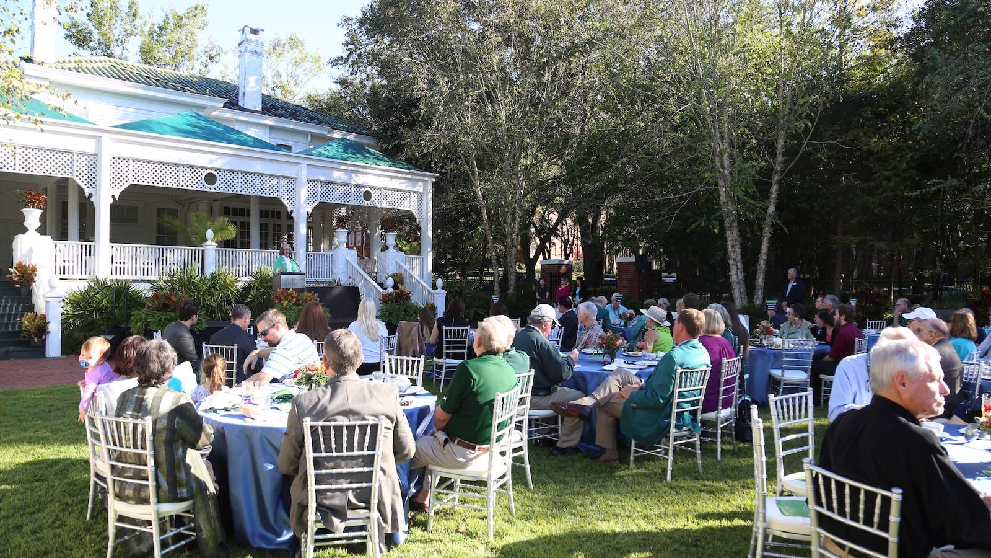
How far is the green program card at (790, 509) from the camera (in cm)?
387.1
